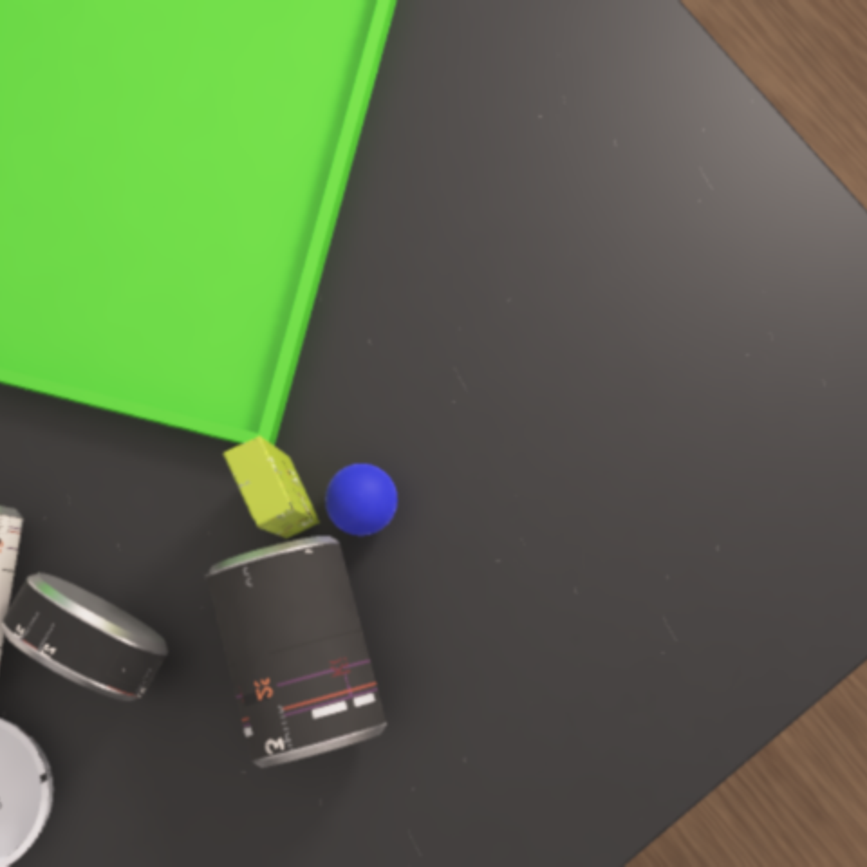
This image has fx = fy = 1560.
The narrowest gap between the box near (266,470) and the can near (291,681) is 0.4 inches.
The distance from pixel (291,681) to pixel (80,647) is 4.3 inches.
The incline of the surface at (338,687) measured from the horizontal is 35°.
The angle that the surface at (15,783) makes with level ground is 0°.
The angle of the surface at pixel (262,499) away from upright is 90°.
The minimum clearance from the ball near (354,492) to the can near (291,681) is 0.3 inches.
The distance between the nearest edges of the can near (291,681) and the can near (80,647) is 1.2 inches.
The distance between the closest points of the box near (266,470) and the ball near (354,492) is 0.3 inches.
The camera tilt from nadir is 8°.
